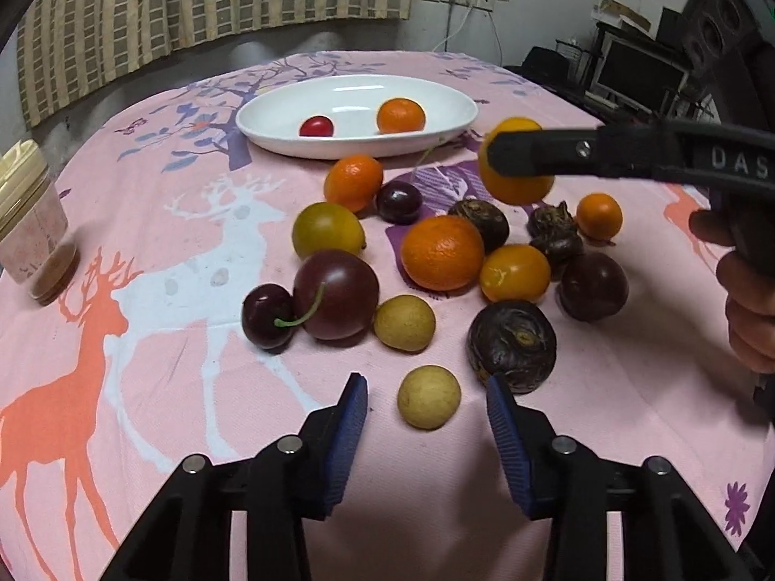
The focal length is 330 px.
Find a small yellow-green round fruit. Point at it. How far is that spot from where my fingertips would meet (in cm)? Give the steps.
Where the fingertips would meet: at (425, 387), depth ≈ 13.1 cm
Small yellow-green round fruit: at (428, 394), depth ≈ 12.1 cm
Forward = object depth - fingertip depth = 12.1 - 13.1 = -1.0 cm
Right of the fingertips ≈ 0.1 cm
Down from the fingertips ≈ 0.0 cm
Straight-line distance = √(forward² + right² + down²) = √((-1.0)² + 0.1² + 0.0²) = 1.0 cm
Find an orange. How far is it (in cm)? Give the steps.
Position in the image: (443, 248)
Edge pixels: (400, 253), (483, 253)
Span in pixels = 483 - 400 = 83 px
Actual span ≈ 4.3 cm
Depth = focal length × actual span / span in pixels = 330 × 4.3 / 83 = 17.1 cm
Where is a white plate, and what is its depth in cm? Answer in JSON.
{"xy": [270, 120], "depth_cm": 30.0}
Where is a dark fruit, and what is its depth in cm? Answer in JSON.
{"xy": [512, 338], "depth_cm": 13.8}
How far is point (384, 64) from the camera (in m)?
0.557
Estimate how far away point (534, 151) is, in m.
0.110
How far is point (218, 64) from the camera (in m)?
0.712
